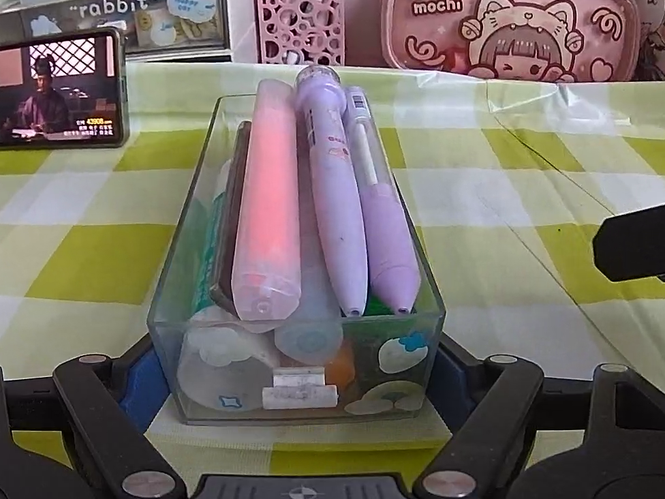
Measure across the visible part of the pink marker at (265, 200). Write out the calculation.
Actual span ≈ 1.6 cm
Edges: (241, 200), (298, 200)
Apparent span = 298 - 241 = 57 px
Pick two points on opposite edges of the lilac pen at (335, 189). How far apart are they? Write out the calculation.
Actual span ≈ 1.2 cm
Edges: (313, 193), (356, 187)
Apparent span = √((356 - 313)² + (193 - 187)²) = 43 px
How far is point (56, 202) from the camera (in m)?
0.254
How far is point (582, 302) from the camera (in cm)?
17.5
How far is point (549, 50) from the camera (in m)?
0.349
